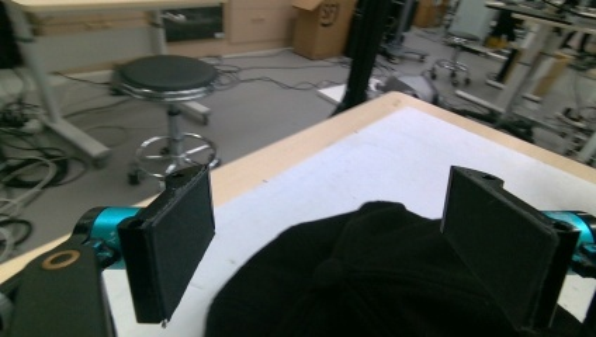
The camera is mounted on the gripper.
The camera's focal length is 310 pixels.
Tell me the distance from the viewpoint to the spot at pixel (581, 167). Give it in inches. Answer: around 20.4 in
distance from camera to the spot at pixel (367, 62), in inches? Answer: around 53.6 in
Compute the depth of the spot at pixel (526, 266) in camera coordinates. Give it in inches. Answer: around 2.7 in
Which sits further from the lens, the stool at (167, 75) or the spot at pixel (376, 313)? Answer: the stool at (167, 75)
